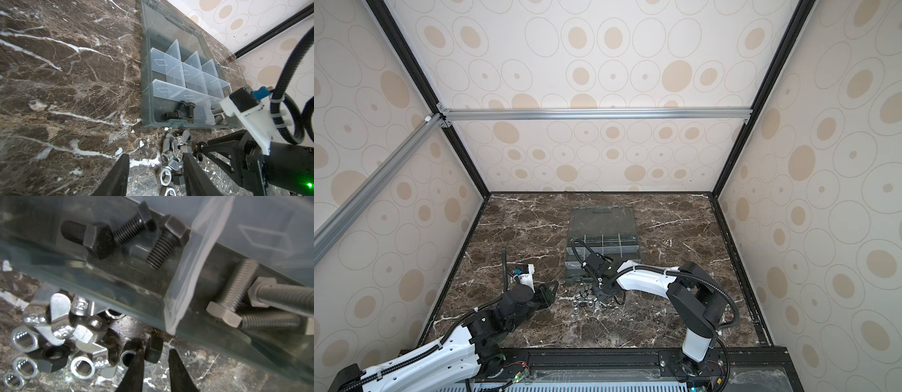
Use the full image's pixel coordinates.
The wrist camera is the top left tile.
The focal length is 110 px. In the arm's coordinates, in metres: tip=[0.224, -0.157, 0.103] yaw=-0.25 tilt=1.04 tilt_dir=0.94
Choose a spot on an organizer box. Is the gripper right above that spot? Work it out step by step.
Organizer box: pixel (146, 101)
Where the gripper would land: (119, 159)
Gap right in the picture ~ 0.024 m
Gap up in the picture ~ 0.084 m
Picture right, in the arm's axes = (cos(yaw), sin(yaw)) = (cos(-0.25), sin(-0.25)) = (0.969, -0.247)
Picture up, in the arm's axes = (-sin(yaw), cos(yaw)) = (0.247, 0.969)
Move = gap right * picture right + gap up * picture up = 0.024 * (0.969, -0.247) + 0.084 * (0.247, 0.969) = (0.044, 0.075) m
New position = tip + move = (0.224, -0.157) + (0.044, 0.075) = (0.268, -0.082) m
Distance to move = sqrt(0.044**2 + 0.075**2) = 0.087 m
Lined up (within 0.02 m)? 0.087 >= 0.02, so no
